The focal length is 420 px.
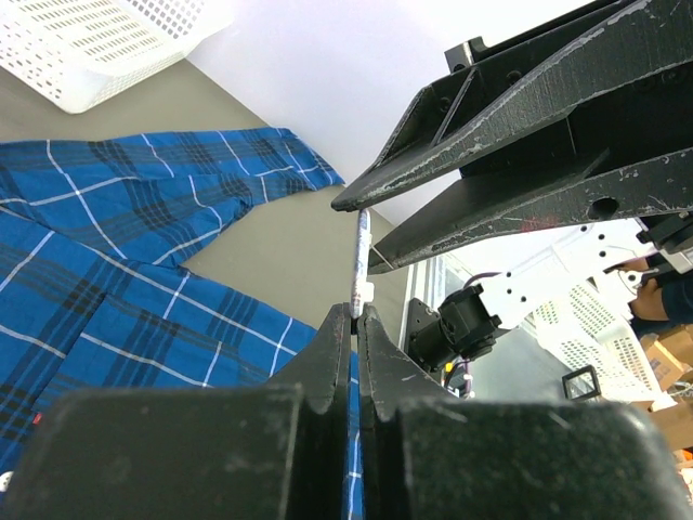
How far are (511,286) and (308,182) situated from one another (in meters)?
0.37

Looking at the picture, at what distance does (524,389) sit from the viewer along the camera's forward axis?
806mm

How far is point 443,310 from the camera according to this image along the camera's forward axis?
0.58 metres

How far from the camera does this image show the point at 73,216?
419mm

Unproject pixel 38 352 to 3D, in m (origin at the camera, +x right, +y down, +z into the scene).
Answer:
(-0.252, 0.074, 0.336)

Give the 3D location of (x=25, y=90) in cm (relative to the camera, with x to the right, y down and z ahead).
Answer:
(-36.9, -19.2, 47.3)

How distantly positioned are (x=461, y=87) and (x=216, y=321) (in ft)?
1.21

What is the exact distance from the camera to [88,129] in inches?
19.60

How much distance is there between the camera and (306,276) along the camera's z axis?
59.6cm

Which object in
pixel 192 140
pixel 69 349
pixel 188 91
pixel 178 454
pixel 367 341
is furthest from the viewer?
pixel 188 91

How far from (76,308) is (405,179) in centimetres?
35.9

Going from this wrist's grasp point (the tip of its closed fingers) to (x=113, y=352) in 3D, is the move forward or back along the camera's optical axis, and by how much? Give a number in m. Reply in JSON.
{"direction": "forward", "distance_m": 0.225}

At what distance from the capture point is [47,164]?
0.42m

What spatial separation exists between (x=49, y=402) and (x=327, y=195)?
0.51 metres

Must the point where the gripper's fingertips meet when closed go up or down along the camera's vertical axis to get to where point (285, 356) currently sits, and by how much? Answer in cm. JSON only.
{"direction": "down", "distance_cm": 9.2}

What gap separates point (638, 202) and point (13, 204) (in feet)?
1.57

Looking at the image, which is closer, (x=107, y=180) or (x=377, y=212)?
(x=107, y=180)

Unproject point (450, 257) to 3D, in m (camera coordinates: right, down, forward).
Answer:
(0.212, -0.007, 0.909)

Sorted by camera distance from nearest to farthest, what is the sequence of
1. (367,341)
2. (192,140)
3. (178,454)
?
(178,454) → (367,341) → (192,140)

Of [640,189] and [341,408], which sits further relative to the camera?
[640,189]

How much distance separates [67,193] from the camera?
42.4cm

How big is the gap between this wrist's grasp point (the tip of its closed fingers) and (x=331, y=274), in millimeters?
487

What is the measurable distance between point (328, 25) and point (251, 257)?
1.338 ft

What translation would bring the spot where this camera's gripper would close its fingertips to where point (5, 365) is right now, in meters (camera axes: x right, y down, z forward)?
(-0.265, 0.061, 0.170)

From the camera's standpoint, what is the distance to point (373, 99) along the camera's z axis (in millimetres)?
739

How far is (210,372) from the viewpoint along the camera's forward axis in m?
0.42
